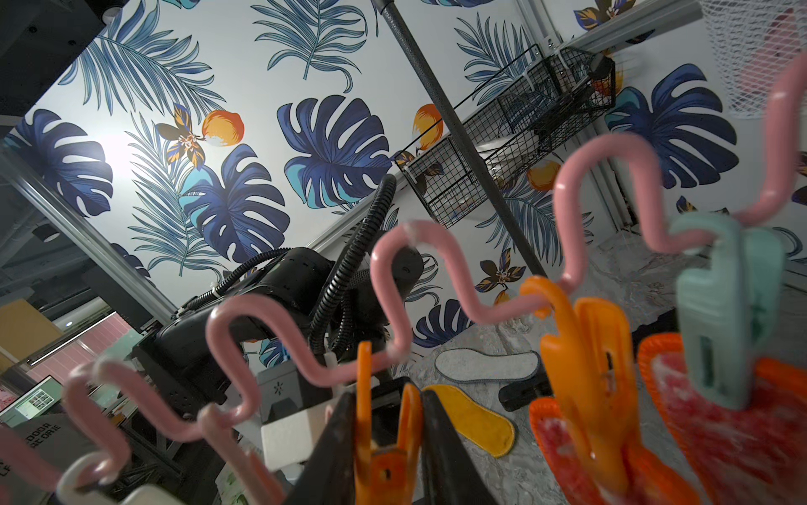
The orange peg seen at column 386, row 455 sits 21 mm from the gripper's fingertips.
